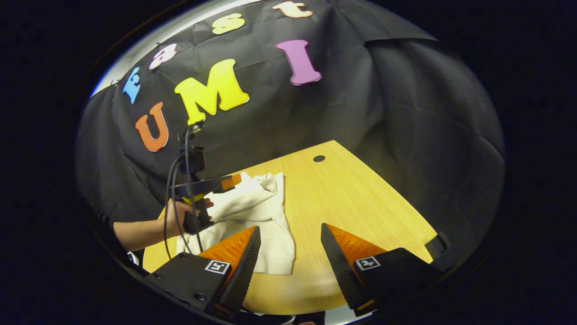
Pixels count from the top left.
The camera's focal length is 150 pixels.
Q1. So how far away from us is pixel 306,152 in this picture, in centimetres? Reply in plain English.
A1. The camera is 72.4 cm from pixel 306,152.

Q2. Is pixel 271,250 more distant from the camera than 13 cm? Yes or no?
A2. yes

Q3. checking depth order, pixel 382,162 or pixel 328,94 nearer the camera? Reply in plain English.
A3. Pixel 328,94.

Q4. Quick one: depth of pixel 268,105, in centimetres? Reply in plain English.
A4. 62.2 cm, roughly.

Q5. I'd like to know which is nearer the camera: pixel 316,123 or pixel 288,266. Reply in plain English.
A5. Pixel 288,266 is in front.

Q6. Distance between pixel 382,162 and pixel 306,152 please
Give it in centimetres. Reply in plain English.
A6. The distance is about 51.0 cm.

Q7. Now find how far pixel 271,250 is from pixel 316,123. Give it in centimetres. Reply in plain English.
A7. About 65.6 cm apart.

